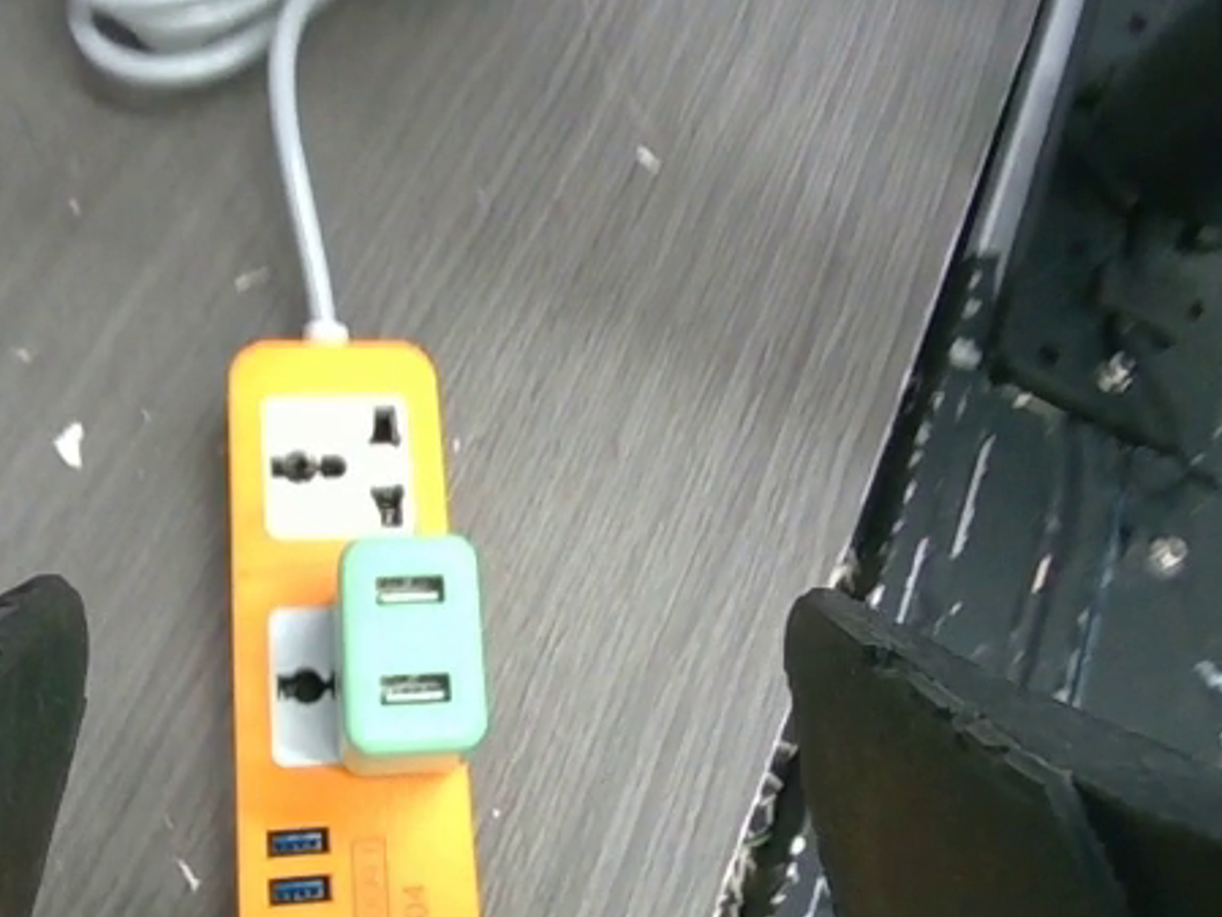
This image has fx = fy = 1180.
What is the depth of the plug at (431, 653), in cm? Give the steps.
Actual span ~ 2.5 cm
Edge pixels: (342, 655), (483, 653)
Apparent span = sqrt((483 - 342)**2 + (655 - 653)**2) = 141 px
Depth = focal length * actual span / apparent span = 1180 * 2.5 / 141 = 20.9 cm
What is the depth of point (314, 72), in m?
0.339
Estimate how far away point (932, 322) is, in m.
0.354
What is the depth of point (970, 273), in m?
0.357
